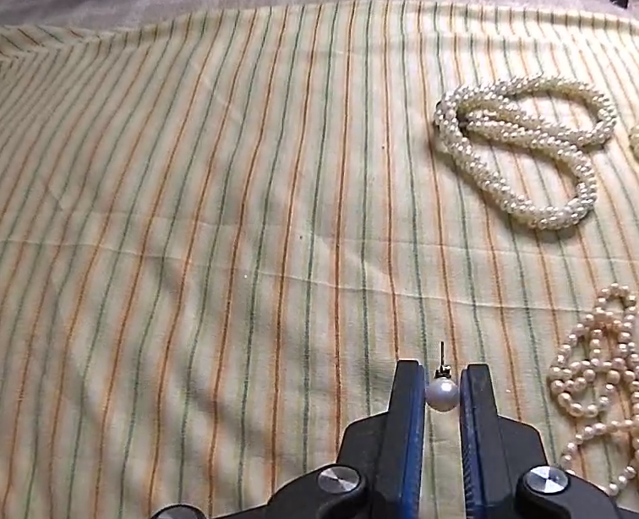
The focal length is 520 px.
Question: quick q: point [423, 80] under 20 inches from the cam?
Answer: Yes.

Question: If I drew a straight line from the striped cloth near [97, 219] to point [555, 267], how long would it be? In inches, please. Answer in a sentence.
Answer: The straight-line distance between the striped cloth near [97, 219] and point [555, 267] is 6.9 inches.

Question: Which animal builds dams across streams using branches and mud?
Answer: Beavers build dams across streams using branches and mud.

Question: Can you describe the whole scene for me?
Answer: A pale cloth with orange and green stripes covers the surface, with a few creases and wrinkles in it. A black gripper with blue inner pads reaches in from the bottom, with a small pearl-like earring between its jaws. On the right are a thick twisted loop of white beads and a looser pile of cream-pink beads.

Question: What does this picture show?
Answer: A robot gripper is positioned around a pearl-like earring on a striped cloth, with strands of pearly beads lying to the right.

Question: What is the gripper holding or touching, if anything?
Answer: A pearl-like stud earring, between its jaws

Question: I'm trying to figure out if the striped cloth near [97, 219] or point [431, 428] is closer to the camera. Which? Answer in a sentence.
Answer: Weighing the striped cloth near [97, 219] against point [431, 428] for camera distance, the nearer is point [431, 428].

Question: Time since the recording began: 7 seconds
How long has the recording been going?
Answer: The recording has been going for 7 seconds.

